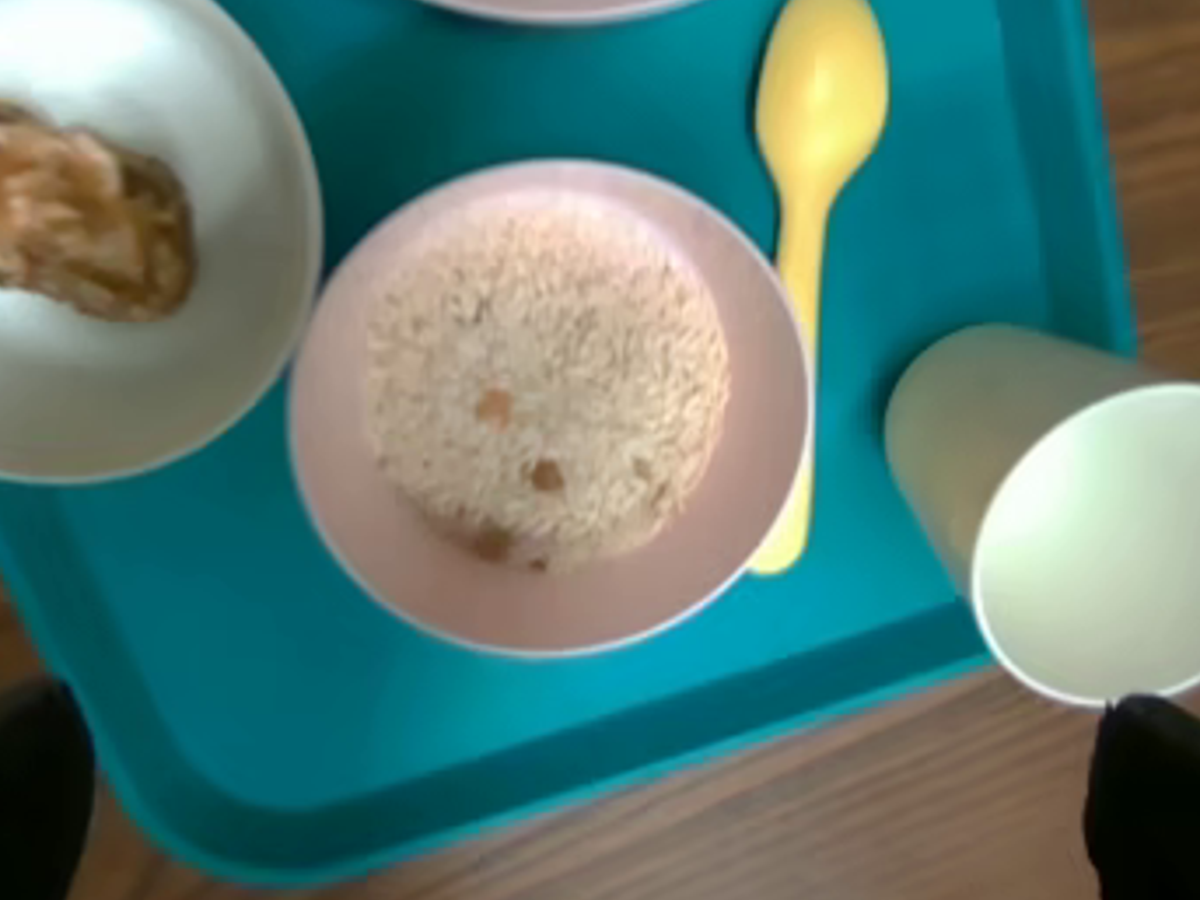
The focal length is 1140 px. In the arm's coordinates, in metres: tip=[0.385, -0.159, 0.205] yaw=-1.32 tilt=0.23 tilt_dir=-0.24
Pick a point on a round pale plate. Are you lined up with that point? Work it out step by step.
Round pale plate: pixel (5, 5)
Where the gripper would land: (505, 279)
Error right in the picture ≈ -0.110 m
Error up in the picture ≈ 0.063 m
Picture right, in the arm's axes = (cos(yaw), sin(yaw)) = (cos(-1.32), sin(-1.32)) = (0.248, -0.969)
Picture up, in the arm's axes = (-sin(yaw), cos(yaw)) = (0.969, 0.248)
Move = error right × picture right + error up × picture up = -0.110 × (0.248, -0.969) + 0.063 × (0.969, 0.248) = (0.034, 0.122) m
Target = tip + move = (0.385, -0.159) + (0.034, 0.122) = (0.419, -0.037) m
Length of the move = √(0.034² + 0.122²) = 0.127 m
Lined up (within 0.02 m)? 0.127 ≥ 0.02, so no
